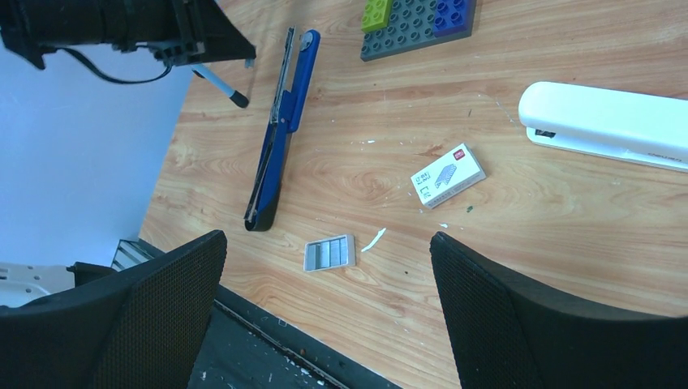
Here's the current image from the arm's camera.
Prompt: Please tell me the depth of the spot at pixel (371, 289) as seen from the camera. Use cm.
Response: About 32.4 cm.

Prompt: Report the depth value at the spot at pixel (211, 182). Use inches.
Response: It's about 22.3 in away.

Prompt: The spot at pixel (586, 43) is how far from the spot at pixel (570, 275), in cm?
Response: Looks like 17.6 cm.

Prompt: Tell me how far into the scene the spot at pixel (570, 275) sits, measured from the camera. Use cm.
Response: Depth: 23.1 cm.

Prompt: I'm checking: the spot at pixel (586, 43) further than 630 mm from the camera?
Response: No.

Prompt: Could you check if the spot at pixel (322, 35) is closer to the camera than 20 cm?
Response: No.

